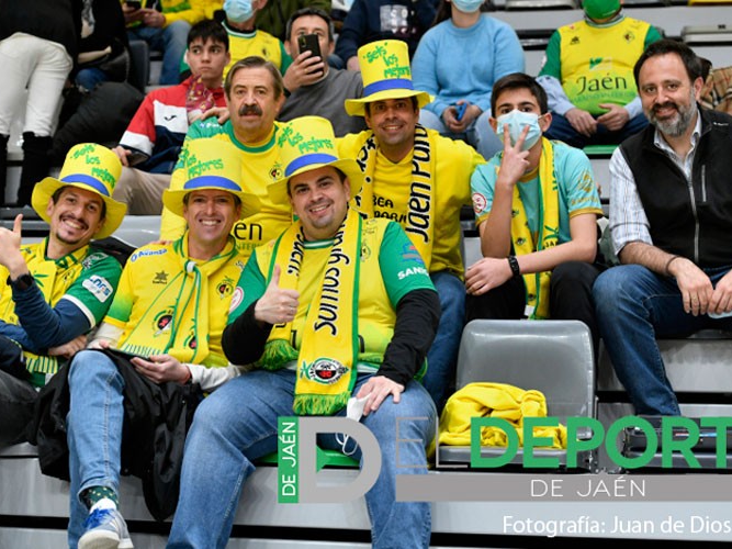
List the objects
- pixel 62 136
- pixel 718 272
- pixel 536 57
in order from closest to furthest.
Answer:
1. pixel 718 272
2. pixel 62 136
3. pixel 536 57

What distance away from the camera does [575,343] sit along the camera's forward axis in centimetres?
310

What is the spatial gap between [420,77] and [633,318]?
2005 millimetres

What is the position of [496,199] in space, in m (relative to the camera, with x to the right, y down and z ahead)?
(0.40, -0.23, 3.40)

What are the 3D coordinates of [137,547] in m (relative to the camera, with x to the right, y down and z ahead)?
(-0.63, 0.76, 3.04)

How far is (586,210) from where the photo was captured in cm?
348

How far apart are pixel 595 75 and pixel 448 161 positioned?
1.39 m

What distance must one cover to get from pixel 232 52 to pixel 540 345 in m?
2.49

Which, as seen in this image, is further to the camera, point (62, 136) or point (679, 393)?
point (62, 136)

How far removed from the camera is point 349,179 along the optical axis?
3183mm

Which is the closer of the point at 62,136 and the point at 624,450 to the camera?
the point at 624,450

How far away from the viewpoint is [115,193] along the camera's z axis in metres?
4.32

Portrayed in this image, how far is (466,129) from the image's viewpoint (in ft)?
15.0

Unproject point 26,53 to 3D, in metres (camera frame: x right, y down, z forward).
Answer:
(-1.51, -0.99, 4.90)

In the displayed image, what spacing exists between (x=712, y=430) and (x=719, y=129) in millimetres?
1044

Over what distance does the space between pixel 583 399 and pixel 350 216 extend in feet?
2.73

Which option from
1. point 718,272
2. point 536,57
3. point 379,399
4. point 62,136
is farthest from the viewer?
point 536,57

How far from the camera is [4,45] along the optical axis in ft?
16.1

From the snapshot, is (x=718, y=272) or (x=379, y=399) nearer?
(x=379, y=399)

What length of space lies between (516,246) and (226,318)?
974 mm

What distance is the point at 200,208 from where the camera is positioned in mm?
3334

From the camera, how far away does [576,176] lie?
3517mm

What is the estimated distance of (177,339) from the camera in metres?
3.17
